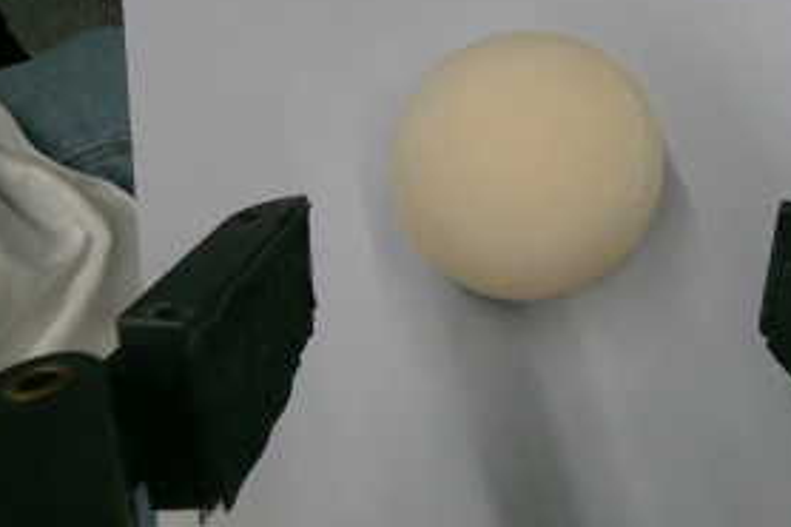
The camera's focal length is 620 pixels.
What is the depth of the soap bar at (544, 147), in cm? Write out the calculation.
Physical size ≈ 6.5 cm
Endpoints: (431, 261), (622, 70)
Size in pixels = sqrt((622 - 431)^2 + (261 - 70)^2) = 270 px
Depth = focal length * physical size / size in pixels = 620 * 6.5 / 270 = 14.9 cm
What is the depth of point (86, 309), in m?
0.262
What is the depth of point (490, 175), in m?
0.139
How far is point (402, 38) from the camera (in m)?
0.200
